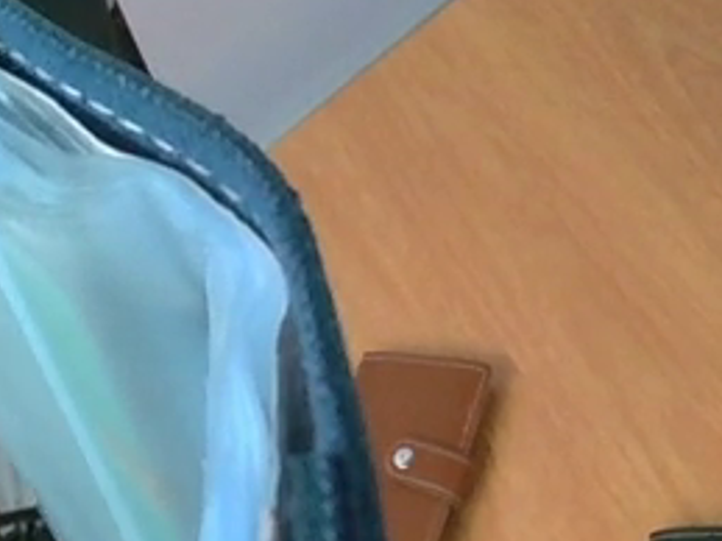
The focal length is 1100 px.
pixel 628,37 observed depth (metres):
0.570
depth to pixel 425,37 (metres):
0.653
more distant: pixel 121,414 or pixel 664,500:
pixel 664,500
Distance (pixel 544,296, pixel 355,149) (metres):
0.173
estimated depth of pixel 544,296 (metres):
0.513
